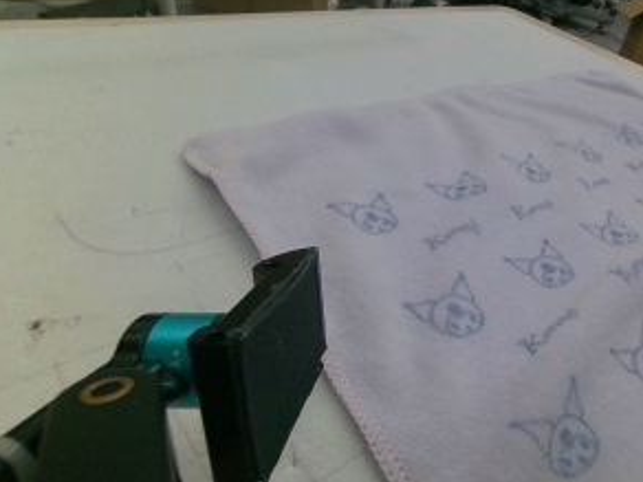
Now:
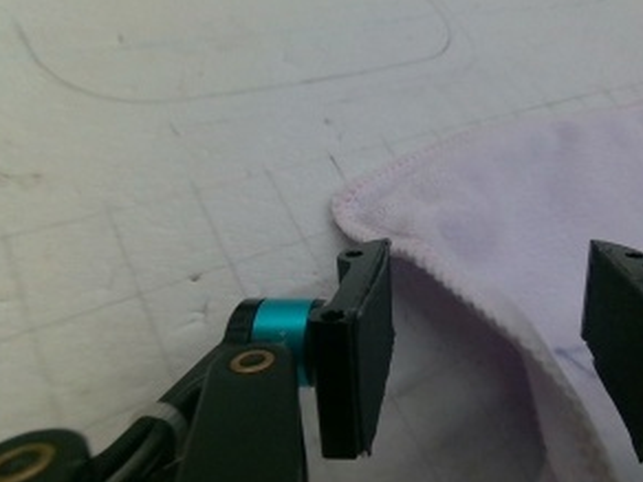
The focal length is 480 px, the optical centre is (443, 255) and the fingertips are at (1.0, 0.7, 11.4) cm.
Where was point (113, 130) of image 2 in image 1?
[132, 275]
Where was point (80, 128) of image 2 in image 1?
[107, 278]
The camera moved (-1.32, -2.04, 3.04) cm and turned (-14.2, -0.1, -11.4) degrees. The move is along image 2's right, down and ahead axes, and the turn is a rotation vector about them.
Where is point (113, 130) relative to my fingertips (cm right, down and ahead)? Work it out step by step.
Match in image 1: (132, 275)
Lens distortion: small
With the camera's turn undone = (132, 275) rotated by (14.2, 0.1, 11.4) degrees = (136, 90)
Disparity in y = 90 - 130 = -40 px
Pixels from centre = 90 - 255 = -165 px
Depth = (focal length * move down - pixels from centre * move ahead) / disparity = (480 * (-2.04) - (-165) * 3.04) / (-40) = (-979.2 - (-501.6)) / (-40) = -477.6 / (-40) = 11.9 cm
Right of the camera = (x - centre x) * depth / focal length = (113 - 443) * 11.9 / 480 = -8.2 cm
Down from the camera = (y - centre y) * depth / focal length = (130 - 255) * 11.9 / 480 = -3.1 cm
From the fingertips = (right, down, depth) - fingertips = (-8.2, -3.1, 11.9) - (1.0, 0.7, 11.4) = (-9.2, -3.8, 0.5) cm
Would the fingertips close on that exact spot? no
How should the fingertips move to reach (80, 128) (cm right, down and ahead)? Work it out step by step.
Match in image 1: (107, 278)
Lens distortion: small
With the camera's turn undone = (107, 278) rotated by (14.2, 0.1, 11.4) degrees = (110, 88)
Disparity in y = 88 - 128 = -40 px
Pixels from centre = 88 - 255 = -167 px
Depth = (focal length * move down - pixels from centre * move ahead) / disparity = (480 * (-2.04) - (-167) * 3.04) / (-40) = (-979.2 - (-507.68)) / (-40) = -471.52 / (-40) = 11.8 cm
Right of the camera = (x - centre x) * depth / focal length = (80 - 443) * 11.8 / 480 = -8.9 cm
Down from the camera = (y - centre y) * depth / focal length = (128 - 255) * 11.8 / 480 = -3.1 cm
From the fingertips = (right, down, depth) - fingertips = (-8.9, -3.1, 11.8) - (1.0, 0.7, 11.4) = (-9.9, -3.8, 0.4) cm
Would the fingertips close on that exact spot? no
